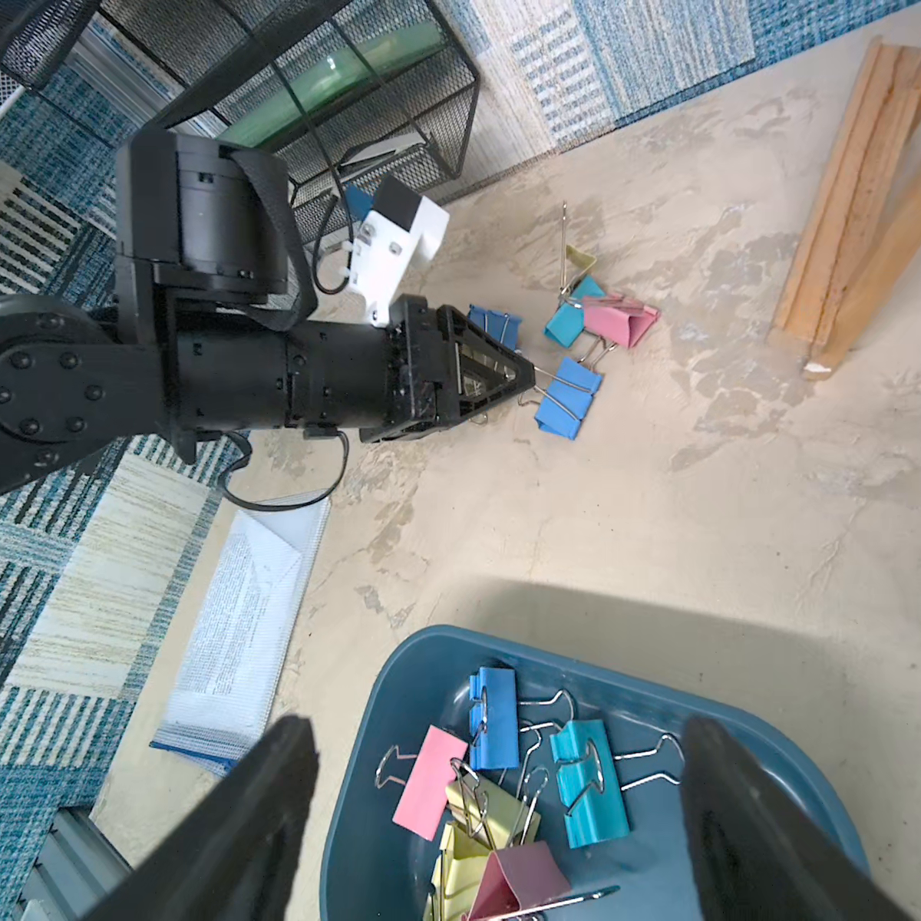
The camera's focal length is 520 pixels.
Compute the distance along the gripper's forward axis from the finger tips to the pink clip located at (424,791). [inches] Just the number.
5.0

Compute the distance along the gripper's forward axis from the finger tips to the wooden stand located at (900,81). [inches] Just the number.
11.6

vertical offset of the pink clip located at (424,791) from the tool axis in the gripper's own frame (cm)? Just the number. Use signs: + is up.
-21.0

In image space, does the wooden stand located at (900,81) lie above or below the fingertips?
above

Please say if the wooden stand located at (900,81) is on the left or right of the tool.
right

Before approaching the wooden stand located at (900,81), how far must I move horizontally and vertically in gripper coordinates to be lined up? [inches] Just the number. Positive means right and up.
(9.1, 5.3)

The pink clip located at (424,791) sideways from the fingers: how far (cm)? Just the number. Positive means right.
-4.2

